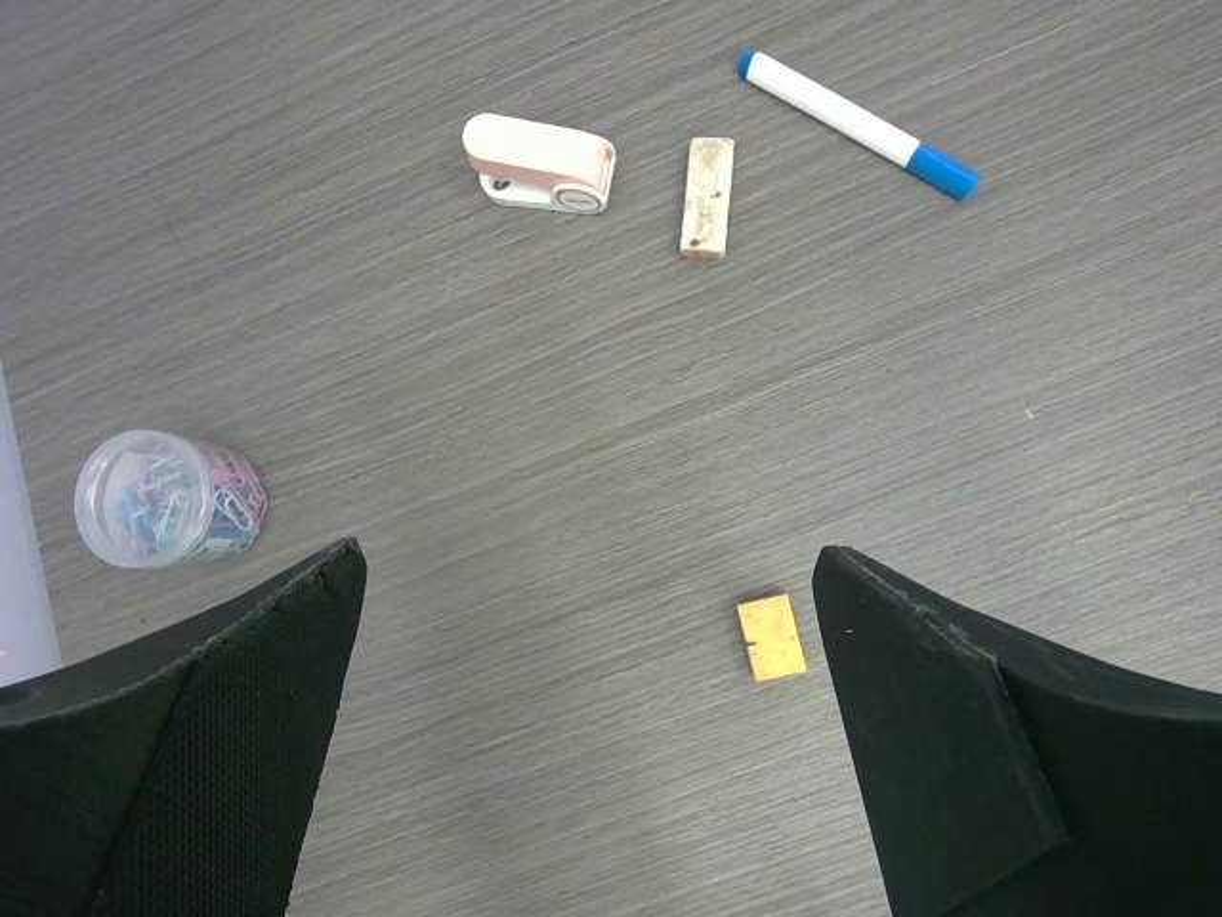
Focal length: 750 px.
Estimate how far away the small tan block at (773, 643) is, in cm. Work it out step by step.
Actual size ≈ 3.2 cm
Endpoints: (762, 598), (781, 674)
Size in the image = √((781 − 762)² + (674 − 598)²) = 78 px
Depth = focal length × actual size ÷ size in the image = 750 × 3.2 ÷ 78 = 30.8 cm
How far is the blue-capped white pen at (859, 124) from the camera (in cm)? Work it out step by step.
Actual size ≈ 12.1 cm
Endpoints: (742, 58), (973, 189)
Size in the image = √((973 − 742)² + (189 − 58)²) = 266 px
Depth = focal length × actual size ÷ size in the image = 750 × 12.1 ÷ 266 = 34.1 cm
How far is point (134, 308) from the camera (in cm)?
38.9
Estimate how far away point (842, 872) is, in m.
0.304
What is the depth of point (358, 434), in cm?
36.0
